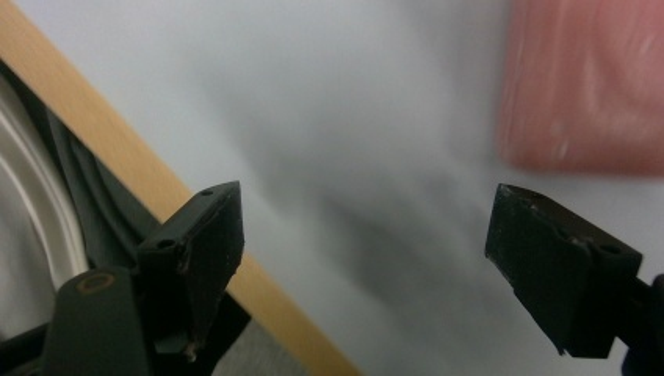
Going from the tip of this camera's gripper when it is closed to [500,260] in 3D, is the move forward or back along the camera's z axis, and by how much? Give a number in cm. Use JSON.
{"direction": "back", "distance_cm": 2.1}

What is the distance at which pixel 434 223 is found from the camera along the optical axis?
124 mm

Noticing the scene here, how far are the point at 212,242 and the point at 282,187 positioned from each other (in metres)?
0.06

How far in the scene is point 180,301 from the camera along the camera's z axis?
64 mm

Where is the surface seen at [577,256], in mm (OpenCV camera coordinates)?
(47, 13, 65)

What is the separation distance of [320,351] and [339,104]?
0.10 m

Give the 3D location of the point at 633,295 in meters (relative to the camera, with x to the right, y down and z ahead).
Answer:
(0.056, 0.020, 0.063)

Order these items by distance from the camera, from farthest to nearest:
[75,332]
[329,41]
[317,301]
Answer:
[317,301] → [329,41] → [75,332]

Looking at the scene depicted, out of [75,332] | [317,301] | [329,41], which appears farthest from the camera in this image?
[317,301]

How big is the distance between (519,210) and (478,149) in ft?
0.12

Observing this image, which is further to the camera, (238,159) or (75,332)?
(238,159)

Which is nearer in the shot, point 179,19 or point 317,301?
point 179,19

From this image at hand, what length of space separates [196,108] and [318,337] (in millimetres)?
105

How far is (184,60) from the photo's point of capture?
121 millimetres

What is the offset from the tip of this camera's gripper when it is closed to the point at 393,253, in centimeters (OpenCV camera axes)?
(1.5, 1.8, 1.7)

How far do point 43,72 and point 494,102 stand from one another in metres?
0.17

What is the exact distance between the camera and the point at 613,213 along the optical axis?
0.378ft

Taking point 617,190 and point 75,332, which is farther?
point 617,190

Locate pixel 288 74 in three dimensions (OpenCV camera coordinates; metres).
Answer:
(-0.015, -0.039, 0.117)

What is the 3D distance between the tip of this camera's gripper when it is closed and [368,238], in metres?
0.02

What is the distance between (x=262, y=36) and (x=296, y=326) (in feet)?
0.38

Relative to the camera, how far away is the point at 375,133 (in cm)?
11.9

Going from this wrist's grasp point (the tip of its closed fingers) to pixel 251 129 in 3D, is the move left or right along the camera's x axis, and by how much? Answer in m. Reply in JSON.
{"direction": "left", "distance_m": 0.038}

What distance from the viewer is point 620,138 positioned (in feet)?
0.27

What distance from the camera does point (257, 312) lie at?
5.68 inches

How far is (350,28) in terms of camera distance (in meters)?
0.11

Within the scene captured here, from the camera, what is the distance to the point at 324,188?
0.414ft
